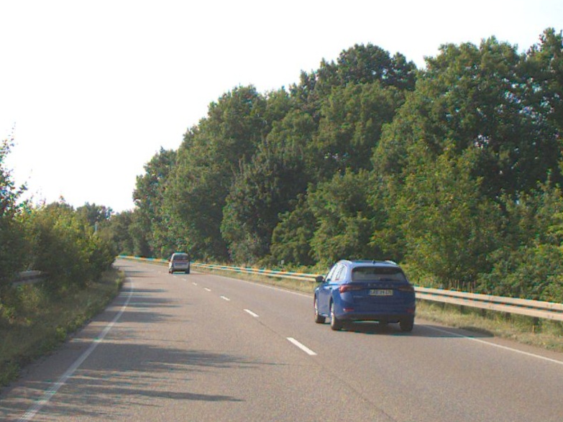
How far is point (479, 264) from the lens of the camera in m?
42.0

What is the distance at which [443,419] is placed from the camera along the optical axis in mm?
11177

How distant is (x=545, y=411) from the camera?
38.9 feet

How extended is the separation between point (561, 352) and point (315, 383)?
254 inches

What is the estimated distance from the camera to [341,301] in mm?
24388

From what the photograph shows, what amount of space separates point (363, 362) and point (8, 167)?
24.4 feet

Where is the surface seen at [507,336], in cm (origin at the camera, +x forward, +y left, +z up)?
(2303, -443, -235)

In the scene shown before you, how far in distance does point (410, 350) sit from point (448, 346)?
1182mm

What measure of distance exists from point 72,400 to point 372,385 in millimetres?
3813

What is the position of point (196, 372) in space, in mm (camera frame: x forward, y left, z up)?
(15199, 1119, -2035)

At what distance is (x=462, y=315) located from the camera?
28.4m

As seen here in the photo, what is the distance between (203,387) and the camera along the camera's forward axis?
1354 centimetres

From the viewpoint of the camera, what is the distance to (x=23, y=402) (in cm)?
1201

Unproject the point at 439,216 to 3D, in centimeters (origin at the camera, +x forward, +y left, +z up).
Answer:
(4327, -582, -20)

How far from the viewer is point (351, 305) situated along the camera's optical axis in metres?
23.3

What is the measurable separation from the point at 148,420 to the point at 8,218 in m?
10.1

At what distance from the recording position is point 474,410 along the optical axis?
11.7 metres
